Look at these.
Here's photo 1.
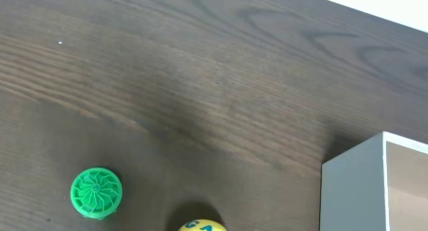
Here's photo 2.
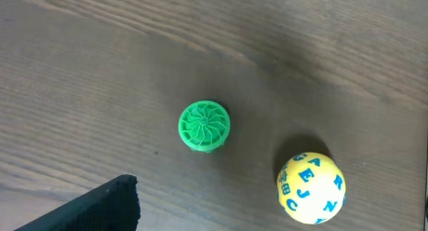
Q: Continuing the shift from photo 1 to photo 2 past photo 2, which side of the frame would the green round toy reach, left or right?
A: right
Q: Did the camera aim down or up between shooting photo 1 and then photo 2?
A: down
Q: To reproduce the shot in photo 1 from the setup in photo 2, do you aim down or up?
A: up
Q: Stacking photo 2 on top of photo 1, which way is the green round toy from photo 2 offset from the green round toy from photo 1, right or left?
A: right
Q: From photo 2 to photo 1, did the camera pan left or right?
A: right
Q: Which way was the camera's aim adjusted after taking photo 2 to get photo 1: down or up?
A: up
